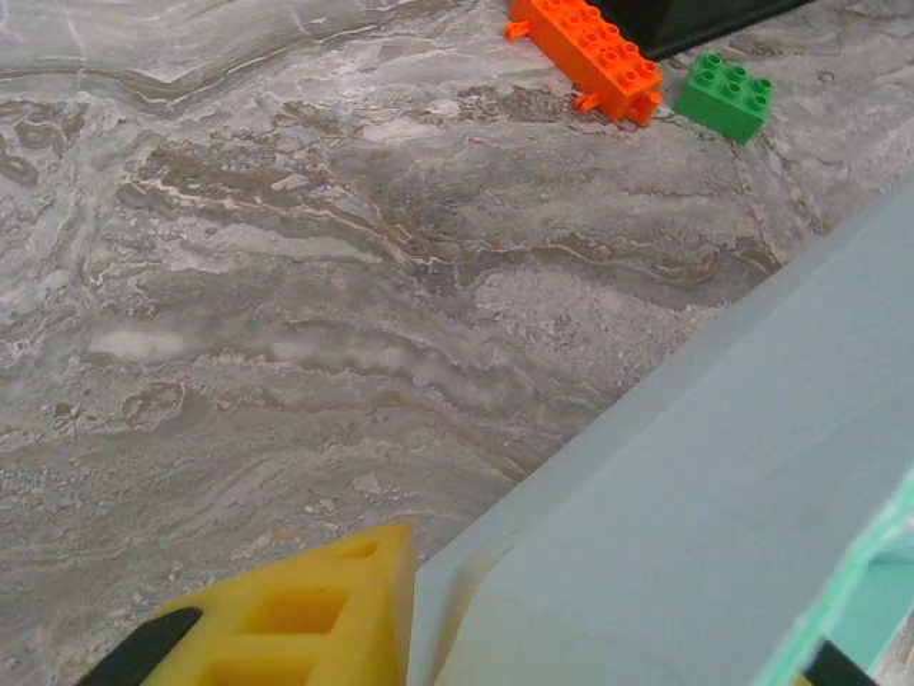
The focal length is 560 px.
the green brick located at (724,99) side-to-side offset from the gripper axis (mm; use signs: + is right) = 141
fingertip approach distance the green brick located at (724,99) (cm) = 27.2
